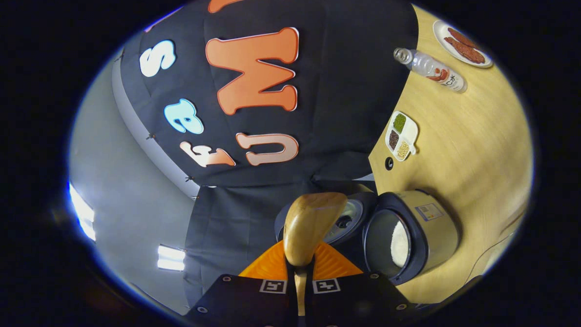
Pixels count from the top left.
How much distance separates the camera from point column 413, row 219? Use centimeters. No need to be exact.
20 cm.
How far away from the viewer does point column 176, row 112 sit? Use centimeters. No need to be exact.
57 cm.
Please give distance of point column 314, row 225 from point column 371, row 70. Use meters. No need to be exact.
0.56 m.
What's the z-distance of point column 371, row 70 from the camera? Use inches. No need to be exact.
15 in.
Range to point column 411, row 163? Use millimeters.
410 mm.
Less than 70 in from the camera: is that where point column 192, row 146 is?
Yes.
